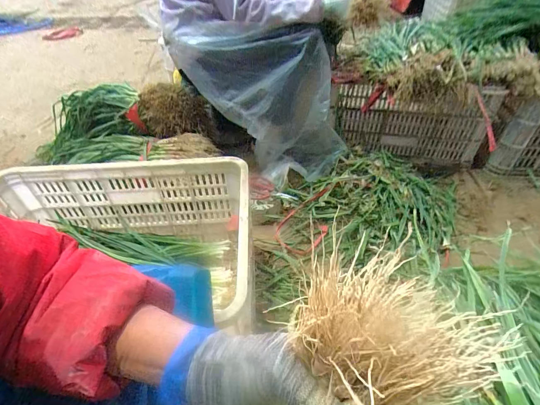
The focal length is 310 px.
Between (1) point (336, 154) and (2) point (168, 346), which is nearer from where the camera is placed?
(2) point (168, 346)

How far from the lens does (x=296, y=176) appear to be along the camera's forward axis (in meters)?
1.157

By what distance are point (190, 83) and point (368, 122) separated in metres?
0.713

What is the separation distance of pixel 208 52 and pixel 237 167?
0.466 m

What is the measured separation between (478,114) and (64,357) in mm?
1307

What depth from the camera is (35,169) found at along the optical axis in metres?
0.784

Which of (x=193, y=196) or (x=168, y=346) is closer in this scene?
(x=168, y=346)

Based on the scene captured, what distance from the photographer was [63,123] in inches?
54.36

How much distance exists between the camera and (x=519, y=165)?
1166 mm

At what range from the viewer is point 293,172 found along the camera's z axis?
1153 millimetres

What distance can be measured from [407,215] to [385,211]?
64mm

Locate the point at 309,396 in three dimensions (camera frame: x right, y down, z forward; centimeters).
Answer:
(2.4, 11.5, 18.6)

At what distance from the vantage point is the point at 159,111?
1151 millimetres

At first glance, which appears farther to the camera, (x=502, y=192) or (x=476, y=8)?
(x=502, y=192)

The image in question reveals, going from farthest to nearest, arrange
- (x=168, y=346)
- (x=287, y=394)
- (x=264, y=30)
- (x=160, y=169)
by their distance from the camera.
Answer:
(x=264, y=30) > (x=160, y=169) > (x=168, y=346) > (x=287, y=394)

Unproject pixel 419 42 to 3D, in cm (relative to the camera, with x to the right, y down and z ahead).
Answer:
(49.7, -53.2, 103.9)

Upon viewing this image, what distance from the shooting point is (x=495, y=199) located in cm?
117.2

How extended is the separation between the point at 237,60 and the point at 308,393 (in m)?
1.007

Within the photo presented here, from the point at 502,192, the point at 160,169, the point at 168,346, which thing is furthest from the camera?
the point at 502,192

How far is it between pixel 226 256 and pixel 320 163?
1.842 feet

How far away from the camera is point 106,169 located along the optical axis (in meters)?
0.788

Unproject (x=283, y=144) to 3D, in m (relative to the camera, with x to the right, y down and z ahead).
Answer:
(0.051, -0.225, 1.218)

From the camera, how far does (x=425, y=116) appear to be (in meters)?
1.153
